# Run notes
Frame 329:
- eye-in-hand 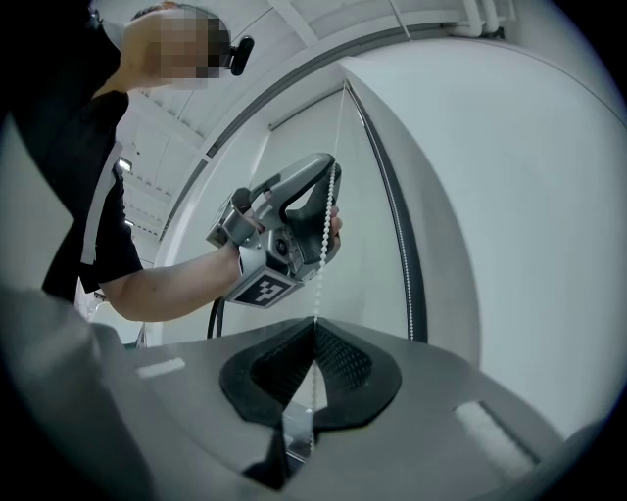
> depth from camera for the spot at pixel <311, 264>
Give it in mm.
177
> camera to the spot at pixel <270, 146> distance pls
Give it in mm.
884
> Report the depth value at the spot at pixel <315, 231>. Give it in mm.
186
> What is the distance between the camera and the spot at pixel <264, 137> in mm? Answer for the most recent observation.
948
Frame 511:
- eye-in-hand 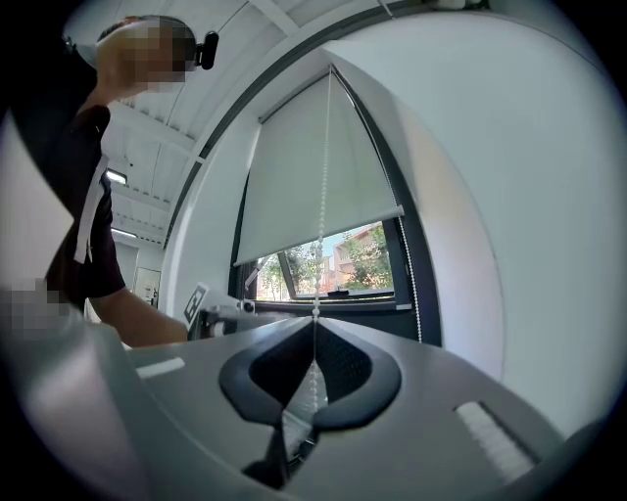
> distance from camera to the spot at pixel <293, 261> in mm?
849
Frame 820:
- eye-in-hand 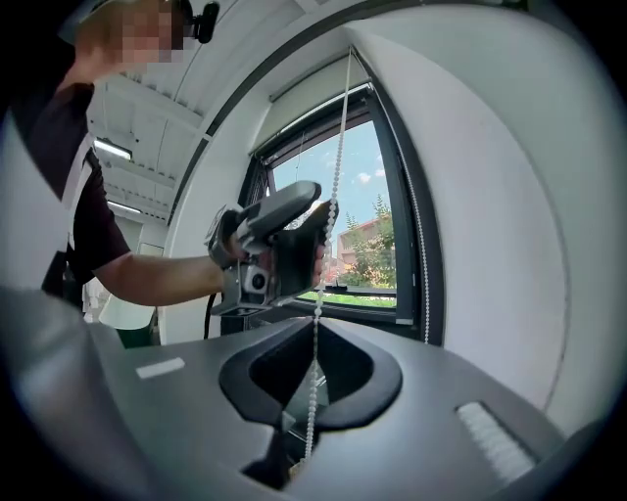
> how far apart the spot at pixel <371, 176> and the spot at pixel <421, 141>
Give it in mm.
253
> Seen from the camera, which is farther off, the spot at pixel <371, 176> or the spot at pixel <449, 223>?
spot at pixel <371, 176>
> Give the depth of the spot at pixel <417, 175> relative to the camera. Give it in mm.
242
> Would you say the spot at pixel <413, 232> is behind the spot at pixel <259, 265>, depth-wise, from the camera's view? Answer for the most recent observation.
yes
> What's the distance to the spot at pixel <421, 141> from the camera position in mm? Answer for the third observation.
238
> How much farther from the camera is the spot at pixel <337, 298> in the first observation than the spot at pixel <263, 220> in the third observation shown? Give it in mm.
194
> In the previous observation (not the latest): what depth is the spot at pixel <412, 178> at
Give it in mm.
275
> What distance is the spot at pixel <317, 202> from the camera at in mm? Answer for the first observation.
194
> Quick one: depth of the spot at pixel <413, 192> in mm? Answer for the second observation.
272
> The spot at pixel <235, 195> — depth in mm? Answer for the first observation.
170
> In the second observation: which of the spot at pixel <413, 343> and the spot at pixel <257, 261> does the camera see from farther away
spot at pixel <257, 261>
